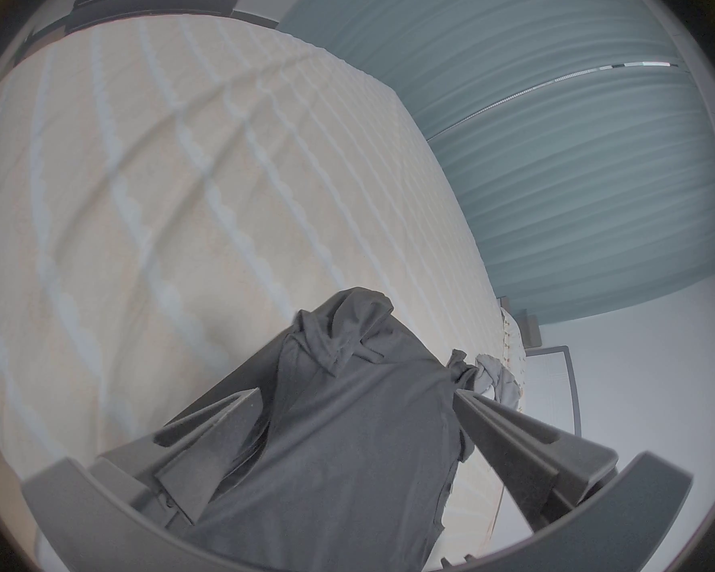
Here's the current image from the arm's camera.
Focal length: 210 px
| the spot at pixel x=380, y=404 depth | 23.1 centimeters |
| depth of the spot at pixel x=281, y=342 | 16.6 centimeters |
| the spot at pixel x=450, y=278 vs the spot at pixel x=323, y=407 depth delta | 36.7 centimeters |
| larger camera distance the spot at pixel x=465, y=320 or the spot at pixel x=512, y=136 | The spot at pixel x=512, y=136 |
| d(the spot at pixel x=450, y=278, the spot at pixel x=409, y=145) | 49.2 centimeters |
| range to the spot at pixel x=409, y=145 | 64.4 centimeters |
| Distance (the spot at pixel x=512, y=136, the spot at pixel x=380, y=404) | 150.7 centimeters |
